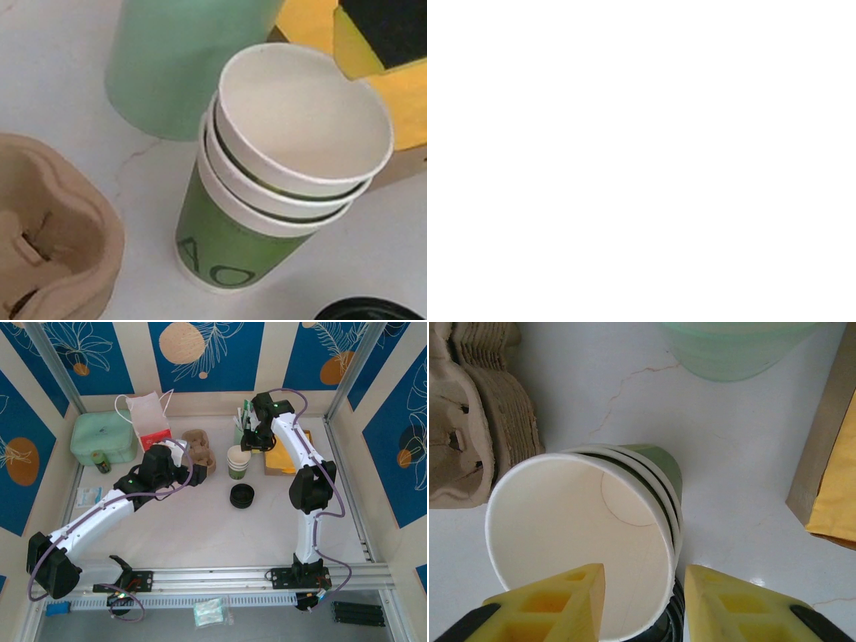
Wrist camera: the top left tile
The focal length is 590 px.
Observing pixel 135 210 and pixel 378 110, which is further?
pixel 135 210

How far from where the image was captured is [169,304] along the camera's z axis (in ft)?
1.172

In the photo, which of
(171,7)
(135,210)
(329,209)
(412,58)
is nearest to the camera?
(412,58)

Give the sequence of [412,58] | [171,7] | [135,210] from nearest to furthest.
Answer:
1. [412,58]
2. [171,7]
3. [135,210]

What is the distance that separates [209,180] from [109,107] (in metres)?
0.177

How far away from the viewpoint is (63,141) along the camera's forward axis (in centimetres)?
41.0

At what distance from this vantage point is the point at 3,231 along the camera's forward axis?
0.301m

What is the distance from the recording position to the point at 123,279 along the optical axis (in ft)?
1.177

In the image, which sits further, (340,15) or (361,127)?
(361,127)

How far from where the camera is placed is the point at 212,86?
406 mm

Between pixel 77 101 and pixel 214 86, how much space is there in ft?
0.350

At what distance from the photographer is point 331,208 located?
282 mm

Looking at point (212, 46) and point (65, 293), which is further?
point (212, 46)

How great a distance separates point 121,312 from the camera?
345 millimetres

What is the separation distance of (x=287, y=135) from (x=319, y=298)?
0.459ft

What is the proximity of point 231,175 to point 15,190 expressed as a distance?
0.377 feet

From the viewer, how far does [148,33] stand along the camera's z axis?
14.95 inches

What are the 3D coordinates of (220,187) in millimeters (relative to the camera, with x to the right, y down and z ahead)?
(3, 14, 286)

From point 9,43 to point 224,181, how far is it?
257 mm

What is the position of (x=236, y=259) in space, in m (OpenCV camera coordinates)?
(0.013, 0.056, 0.326)

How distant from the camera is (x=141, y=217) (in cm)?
39.1

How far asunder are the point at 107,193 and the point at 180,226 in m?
0.064

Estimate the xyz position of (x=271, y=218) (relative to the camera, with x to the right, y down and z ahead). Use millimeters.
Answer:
(28, 29, 284)
